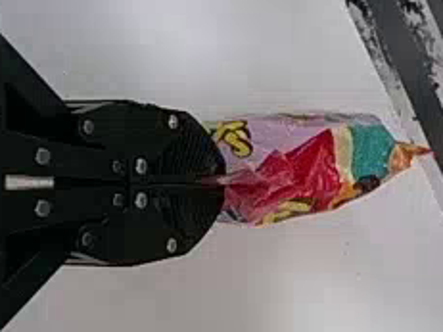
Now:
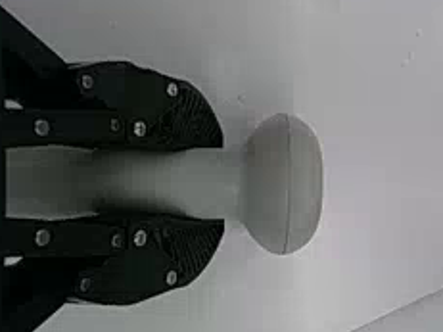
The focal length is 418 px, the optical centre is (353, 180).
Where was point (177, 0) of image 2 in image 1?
out of view
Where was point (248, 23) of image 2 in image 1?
[240, 331]
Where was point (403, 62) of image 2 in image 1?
[345, 255]
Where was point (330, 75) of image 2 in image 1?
[303, 313]
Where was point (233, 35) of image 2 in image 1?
out of view
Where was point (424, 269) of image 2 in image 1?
out of view
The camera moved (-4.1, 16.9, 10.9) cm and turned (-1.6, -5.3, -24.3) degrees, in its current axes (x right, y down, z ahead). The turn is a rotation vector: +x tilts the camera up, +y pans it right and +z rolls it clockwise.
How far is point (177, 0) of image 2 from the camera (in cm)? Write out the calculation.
Match in image 1: out of view, so can't triangulate
Depth by eye ≈ 22.3 cm
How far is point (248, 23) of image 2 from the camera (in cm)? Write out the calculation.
Match in image 1: (240, 331)
Lens distortion: small
Without the rotation = (240, 331) rotated by (1.6, 5.3, 24.3) degrees = (233, 265)
Disparity in y = 265 - 23 = 242 px
Pixels from centre = 265 - 180 = 85 px
Depth = (focal length × move down - pixels from centre × move ahead) / disparity = (418 × 16.9 - 85 × 10.9) / 242 = (7064.2 - 926.5) / 242 = 6137.7 / 242 = 25.4 cm
